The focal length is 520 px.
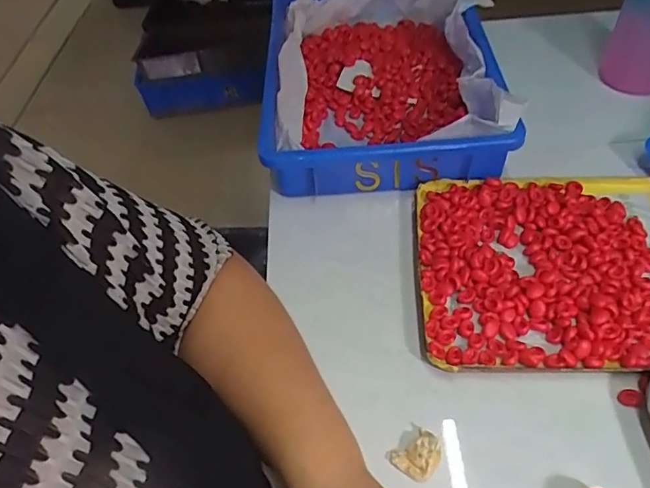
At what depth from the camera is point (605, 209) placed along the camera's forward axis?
465 millimetres

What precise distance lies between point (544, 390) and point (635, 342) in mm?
83

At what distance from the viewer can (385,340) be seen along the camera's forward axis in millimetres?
426

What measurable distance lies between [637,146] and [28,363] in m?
0.58

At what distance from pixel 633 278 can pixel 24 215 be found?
1.413 ft

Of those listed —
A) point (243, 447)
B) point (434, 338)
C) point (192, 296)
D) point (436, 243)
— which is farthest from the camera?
point (436, 243)

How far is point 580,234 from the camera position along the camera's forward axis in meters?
0.44

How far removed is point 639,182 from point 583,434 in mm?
264

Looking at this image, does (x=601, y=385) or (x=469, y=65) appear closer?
(x=601, y=385)

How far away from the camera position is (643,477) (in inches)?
13.48

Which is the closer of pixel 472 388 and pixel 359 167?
pixel 472 388

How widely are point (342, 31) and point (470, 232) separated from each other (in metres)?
0.39

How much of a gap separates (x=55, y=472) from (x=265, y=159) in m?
0.33

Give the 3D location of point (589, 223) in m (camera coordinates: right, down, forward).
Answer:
(0.237, -0.018, 0.449)

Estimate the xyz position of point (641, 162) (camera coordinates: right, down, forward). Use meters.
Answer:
(0.328, -0.085, 0.518)

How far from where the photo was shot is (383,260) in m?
0.49

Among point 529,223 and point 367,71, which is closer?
point 529,223

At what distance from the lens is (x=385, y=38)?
683 millimetres

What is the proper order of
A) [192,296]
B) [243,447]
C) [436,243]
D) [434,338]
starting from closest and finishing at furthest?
[243,447] < [192,296] < [434,338] < [436,243]

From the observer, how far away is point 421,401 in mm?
388

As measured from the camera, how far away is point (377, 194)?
524 millimetres

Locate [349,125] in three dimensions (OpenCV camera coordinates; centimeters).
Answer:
(2.9, -13.5, 59.2)

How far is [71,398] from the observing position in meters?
0.23
